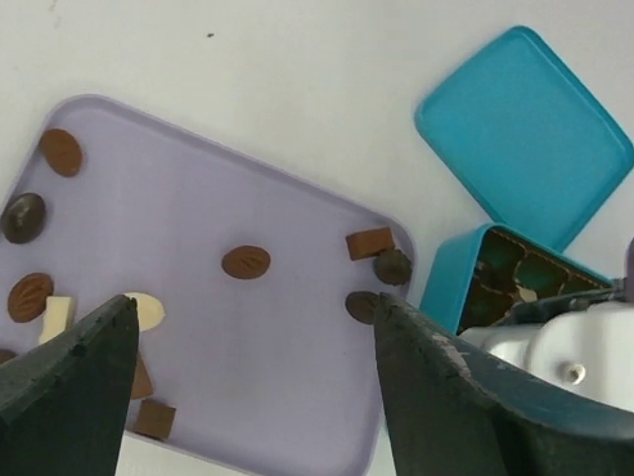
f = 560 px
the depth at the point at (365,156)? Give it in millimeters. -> 484 mm
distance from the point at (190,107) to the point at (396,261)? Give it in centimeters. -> 20.4 cm
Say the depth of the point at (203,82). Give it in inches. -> 17.6 in
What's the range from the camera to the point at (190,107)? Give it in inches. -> 17.2 in
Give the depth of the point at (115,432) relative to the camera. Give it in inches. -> 4.7 in
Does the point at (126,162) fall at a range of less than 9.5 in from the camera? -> Nope
